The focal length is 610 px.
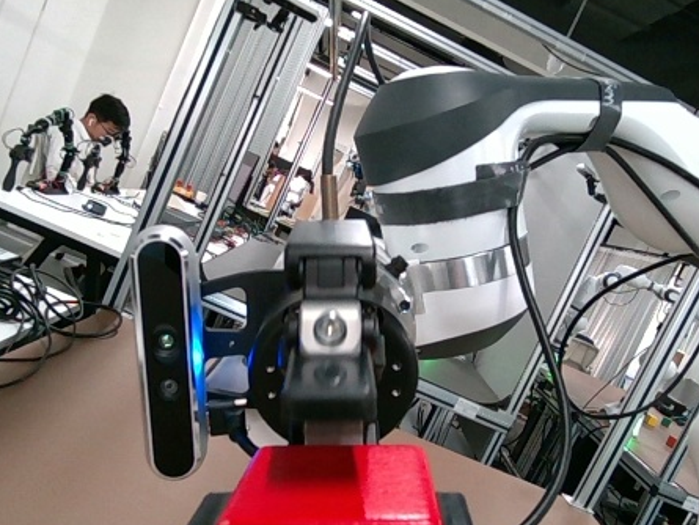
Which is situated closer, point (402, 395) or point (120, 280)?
point (402, 395)

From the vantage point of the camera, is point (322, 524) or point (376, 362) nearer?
point (322, 524)

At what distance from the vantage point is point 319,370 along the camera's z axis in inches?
5.69

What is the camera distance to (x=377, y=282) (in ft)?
0.59

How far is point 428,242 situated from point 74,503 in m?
0.52

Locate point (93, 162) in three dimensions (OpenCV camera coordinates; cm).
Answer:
(-106.6, -41.3, 259.1)

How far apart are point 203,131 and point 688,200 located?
1.05 m

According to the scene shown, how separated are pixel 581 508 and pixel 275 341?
4.821 ft

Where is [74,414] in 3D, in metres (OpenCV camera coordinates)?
(-0.386, 0.213, 0.854)

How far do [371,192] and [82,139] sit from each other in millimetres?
2294

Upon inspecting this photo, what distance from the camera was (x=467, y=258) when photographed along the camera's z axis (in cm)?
41.2

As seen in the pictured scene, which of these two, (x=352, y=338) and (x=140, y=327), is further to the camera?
(x=140, y=327)

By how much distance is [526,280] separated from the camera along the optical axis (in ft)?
1.38

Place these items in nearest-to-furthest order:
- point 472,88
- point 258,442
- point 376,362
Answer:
point 376,362
point 258,442
point 472,88

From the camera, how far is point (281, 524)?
12.7cm

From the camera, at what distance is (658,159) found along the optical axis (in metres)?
0.44

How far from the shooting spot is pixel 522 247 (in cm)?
42.0

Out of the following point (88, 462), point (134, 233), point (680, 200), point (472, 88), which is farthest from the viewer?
point (134, 233)

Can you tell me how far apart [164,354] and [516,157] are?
0.959 feet

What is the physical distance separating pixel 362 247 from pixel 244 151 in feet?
5.63

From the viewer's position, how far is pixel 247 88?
1.75 metres

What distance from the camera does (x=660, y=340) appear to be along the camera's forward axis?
4.715 feet

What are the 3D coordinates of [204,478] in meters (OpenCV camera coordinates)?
(-0.198, 0.297, 0.827)
